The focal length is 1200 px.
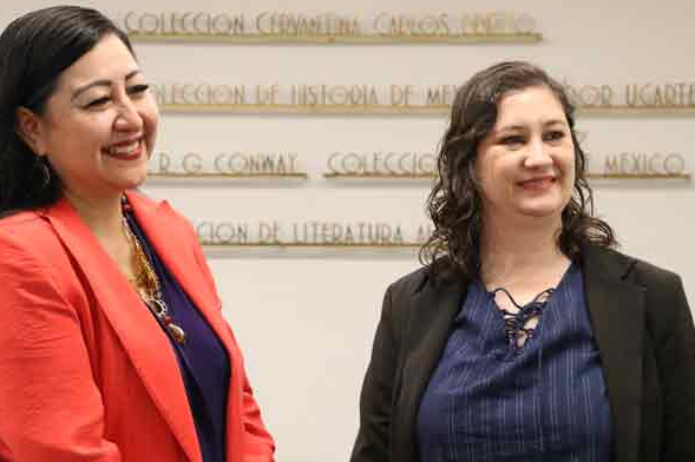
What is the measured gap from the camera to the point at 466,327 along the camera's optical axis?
2127mm

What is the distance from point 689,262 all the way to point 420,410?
3.21 m

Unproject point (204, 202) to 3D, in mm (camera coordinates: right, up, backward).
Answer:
(-612, 124, -5147)

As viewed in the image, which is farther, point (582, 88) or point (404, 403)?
point (582, 88)

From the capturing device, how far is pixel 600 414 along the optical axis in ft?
6.44

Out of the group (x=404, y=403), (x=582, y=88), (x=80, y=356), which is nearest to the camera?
(x=80, y=356)

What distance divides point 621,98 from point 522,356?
3.16 m

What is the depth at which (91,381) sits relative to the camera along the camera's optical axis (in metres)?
1.74

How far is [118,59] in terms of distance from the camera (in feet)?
6.11

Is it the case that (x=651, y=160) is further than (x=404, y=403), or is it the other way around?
(x=651, y=160)

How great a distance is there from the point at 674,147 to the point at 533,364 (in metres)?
3.18

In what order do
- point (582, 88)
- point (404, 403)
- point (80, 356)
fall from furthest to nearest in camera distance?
point (582, 88)
point (404, 403)
point (80, 356)

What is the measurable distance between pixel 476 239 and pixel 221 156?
3023mm

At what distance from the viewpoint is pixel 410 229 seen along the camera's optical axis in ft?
16.7

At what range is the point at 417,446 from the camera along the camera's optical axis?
2048 millimetres

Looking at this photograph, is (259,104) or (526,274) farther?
(259,104)

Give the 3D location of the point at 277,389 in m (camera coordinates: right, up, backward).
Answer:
(-0.30, -0.68, -5.15)

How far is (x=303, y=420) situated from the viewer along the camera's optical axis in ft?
16.9

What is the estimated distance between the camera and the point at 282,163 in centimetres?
510

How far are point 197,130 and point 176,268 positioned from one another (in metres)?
3.15

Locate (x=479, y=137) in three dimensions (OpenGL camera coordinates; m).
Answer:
(0.24, 0.17, -2.15)

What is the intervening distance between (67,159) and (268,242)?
10.7 ft

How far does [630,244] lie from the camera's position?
501cm
